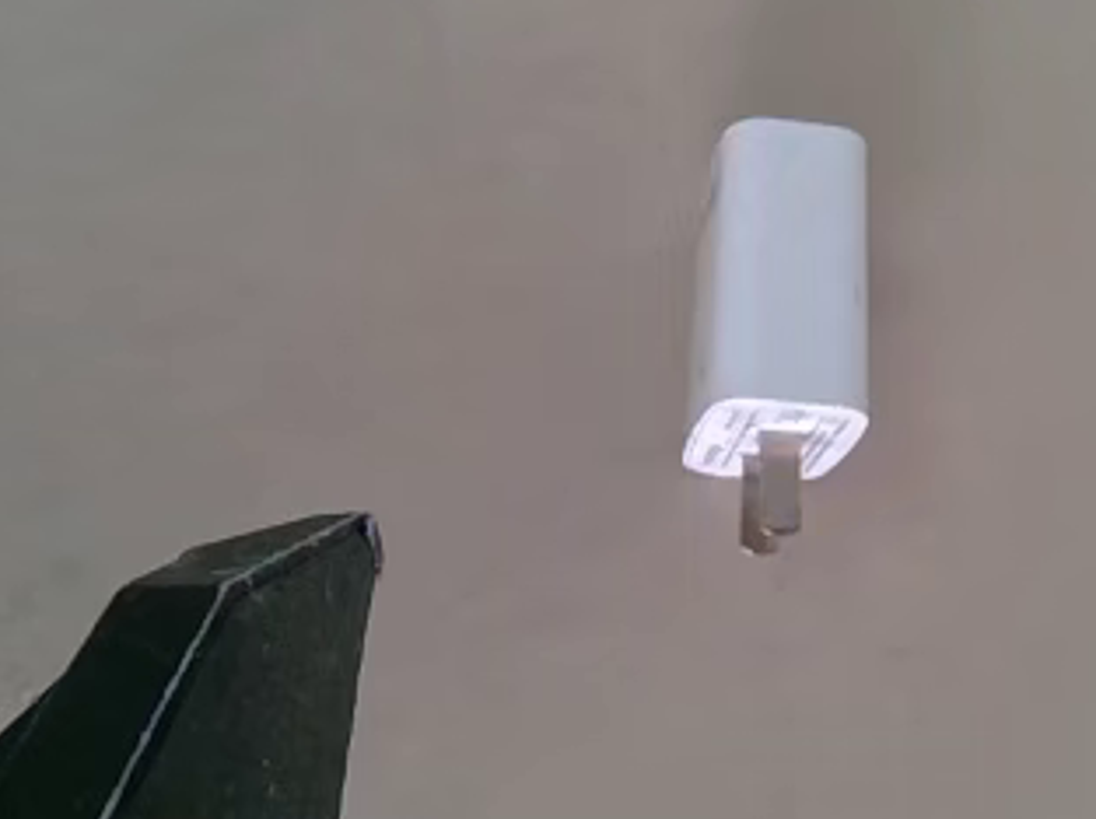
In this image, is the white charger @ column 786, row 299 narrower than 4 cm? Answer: Yes.
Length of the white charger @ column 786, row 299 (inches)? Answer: 2.7 in.
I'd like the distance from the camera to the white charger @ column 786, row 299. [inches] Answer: 8.4 in.
